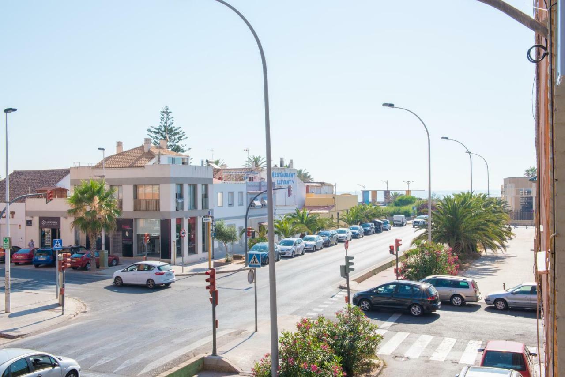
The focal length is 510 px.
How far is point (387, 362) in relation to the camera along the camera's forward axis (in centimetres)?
1446

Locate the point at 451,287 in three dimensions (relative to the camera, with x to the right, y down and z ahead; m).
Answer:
(7.40, 4.31, 22.25)

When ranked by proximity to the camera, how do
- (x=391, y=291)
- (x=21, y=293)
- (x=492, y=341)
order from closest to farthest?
(x=492, y=341), (x=391, y=291), (x=21, y=293)

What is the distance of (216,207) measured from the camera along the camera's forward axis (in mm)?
41281

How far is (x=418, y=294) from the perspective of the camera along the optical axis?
2025 cm

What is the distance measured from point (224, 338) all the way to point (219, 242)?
2442 centimetres

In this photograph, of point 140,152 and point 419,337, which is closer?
point 419,337

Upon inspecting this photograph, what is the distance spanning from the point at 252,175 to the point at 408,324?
3551 cm

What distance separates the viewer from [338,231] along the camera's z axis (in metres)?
52.0

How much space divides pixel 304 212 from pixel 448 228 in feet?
54.6

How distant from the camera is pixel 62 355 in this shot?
15.4 metres

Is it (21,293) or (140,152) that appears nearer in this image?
(21,293)

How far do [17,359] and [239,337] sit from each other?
7056 millimetres

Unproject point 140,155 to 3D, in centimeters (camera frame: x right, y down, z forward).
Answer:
(-1155, -267, 4131)

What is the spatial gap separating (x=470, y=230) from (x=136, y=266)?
22.2 meters

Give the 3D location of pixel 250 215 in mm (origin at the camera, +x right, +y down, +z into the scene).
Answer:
(-2946, 2499, 46875)

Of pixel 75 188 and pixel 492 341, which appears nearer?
pixel 492 341

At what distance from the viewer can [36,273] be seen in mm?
31797

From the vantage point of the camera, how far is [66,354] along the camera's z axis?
1548 cm

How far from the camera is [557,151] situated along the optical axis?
458 cm

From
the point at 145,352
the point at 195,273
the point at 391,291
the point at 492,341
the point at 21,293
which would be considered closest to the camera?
the point at 492,341

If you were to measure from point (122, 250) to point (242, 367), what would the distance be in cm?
2659

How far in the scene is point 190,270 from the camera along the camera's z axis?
32.8 metres
